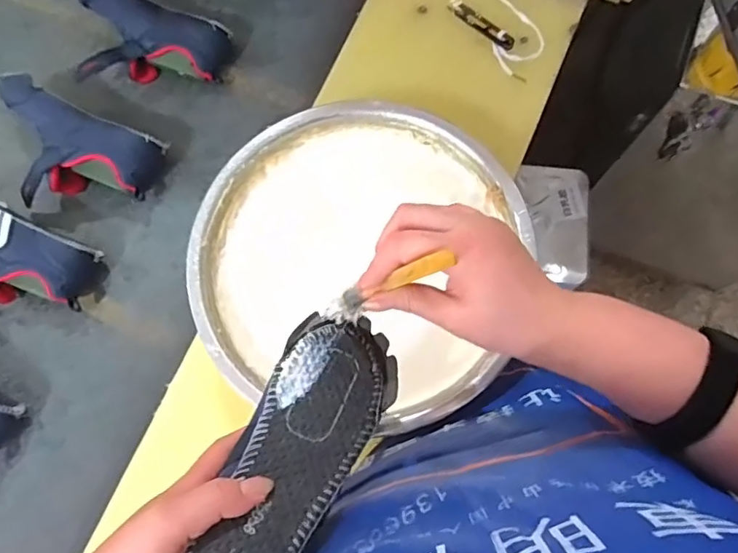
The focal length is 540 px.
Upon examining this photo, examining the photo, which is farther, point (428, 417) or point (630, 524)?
point (428, 417)

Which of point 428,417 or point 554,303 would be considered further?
point 428,417

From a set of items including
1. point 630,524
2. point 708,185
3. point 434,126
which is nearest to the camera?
point 630,524

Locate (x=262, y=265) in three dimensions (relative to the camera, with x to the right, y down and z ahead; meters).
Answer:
(-0.116, -0.012, 0.590)

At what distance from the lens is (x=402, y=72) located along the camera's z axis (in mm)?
699

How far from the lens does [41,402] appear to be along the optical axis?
2.125ft

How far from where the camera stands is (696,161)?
1.398m

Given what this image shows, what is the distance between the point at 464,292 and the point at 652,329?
0.377 ft

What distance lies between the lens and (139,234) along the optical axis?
0.701 metres

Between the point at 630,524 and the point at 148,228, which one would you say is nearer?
the point at 630,524

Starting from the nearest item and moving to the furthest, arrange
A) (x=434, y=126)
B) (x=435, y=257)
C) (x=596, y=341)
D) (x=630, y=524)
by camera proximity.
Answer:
1. (x=630, y=524)
2. (x=435, y=257)
3. (x=596, y=341)
4. (x=434, y=126)

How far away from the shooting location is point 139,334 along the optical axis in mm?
674

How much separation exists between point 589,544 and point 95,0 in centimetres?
84.9

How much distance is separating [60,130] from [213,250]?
28.3cm

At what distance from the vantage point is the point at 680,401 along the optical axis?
0.973ft

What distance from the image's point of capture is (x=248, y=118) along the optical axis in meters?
0.737

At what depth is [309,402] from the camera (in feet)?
1.173

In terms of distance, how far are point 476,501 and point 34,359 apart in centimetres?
60.5

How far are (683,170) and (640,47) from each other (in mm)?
367

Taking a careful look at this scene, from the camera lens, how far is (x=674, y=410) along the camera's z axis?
301 mm

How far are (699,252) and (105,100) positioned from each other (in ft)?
5.148

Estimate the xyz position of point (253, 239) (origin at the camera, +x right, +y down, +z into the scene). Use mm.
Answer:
(-126, -41, 586)

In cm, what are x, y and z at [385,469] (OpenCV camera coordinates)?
(1.3, 14.9, 41.4)
